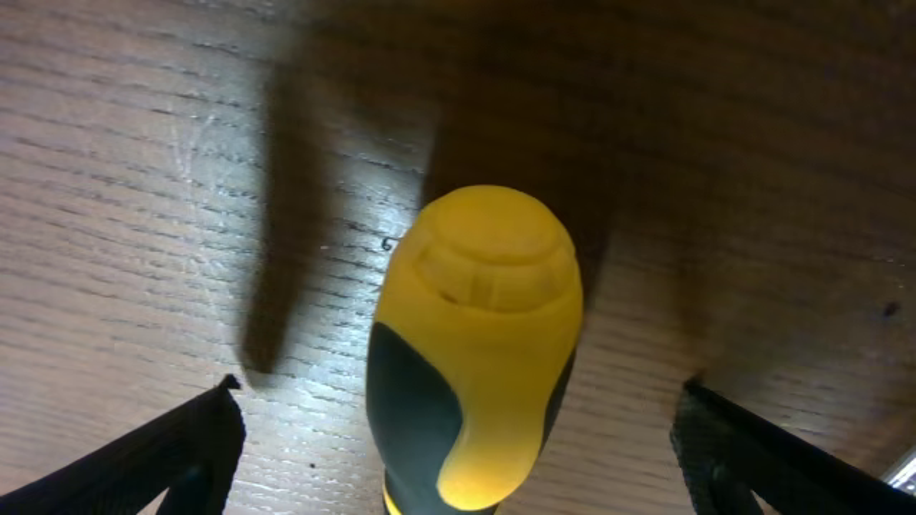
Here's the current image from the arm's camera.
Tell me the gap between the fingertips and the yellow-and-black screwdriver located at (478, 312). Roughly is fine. 5 cm away.
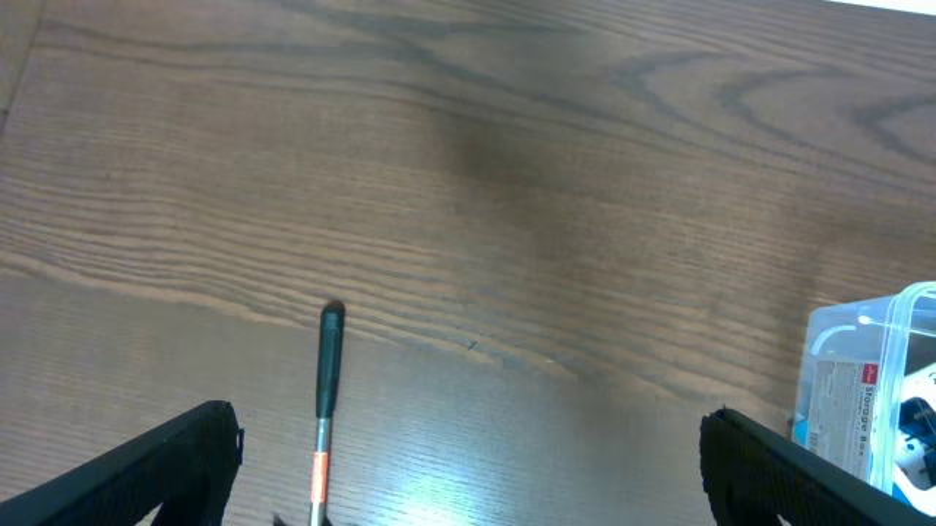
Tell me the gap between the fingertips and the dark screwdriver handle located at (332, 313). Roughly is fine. 29 cm away.
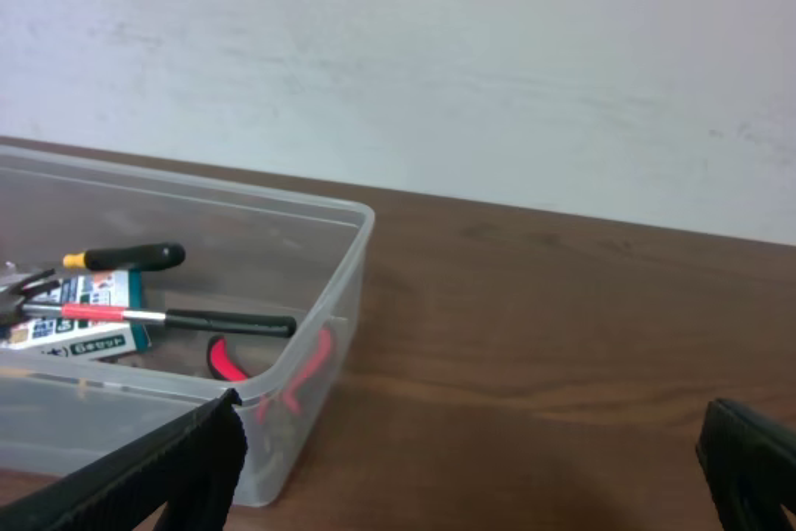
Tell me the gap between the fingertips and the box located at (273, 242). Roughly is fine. 30 cm away.
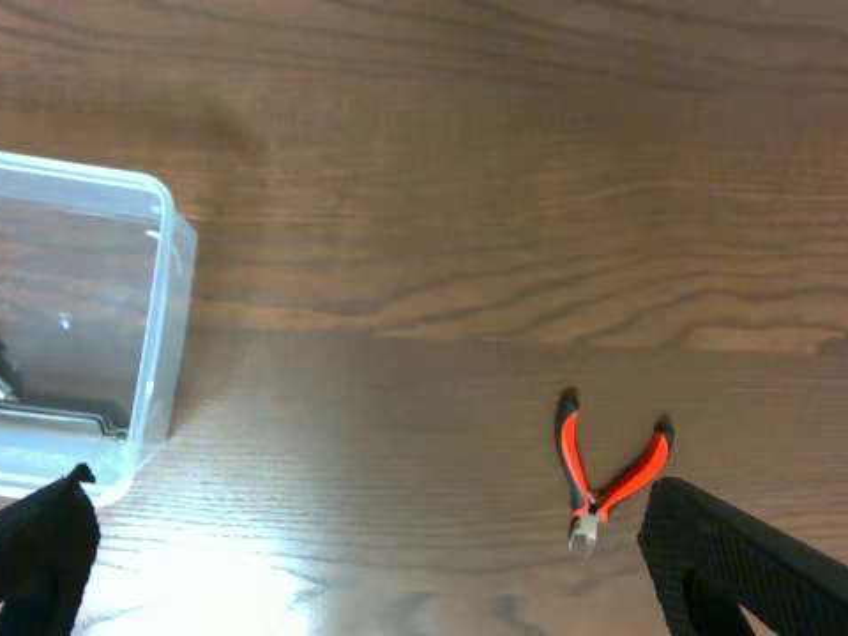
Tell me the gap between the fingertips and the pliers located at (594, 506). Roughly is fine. 37 cm away.
